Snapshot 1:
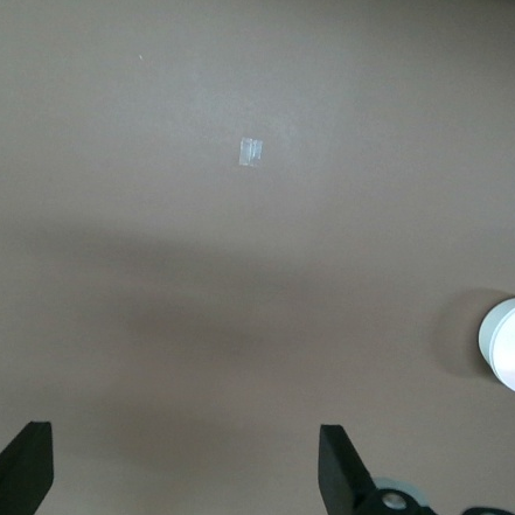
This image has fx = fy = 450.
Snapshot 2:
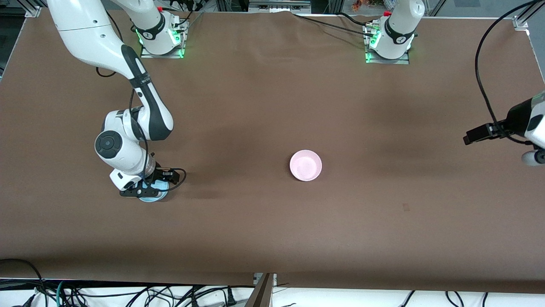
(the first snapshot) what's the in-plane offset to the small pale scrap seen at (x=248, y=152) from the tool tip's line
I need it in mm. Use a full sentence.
For a straight-on approach to the small pale scrap seen at (x=248, y=152), shift the end effector 47 mm to the right and 158 mm up.

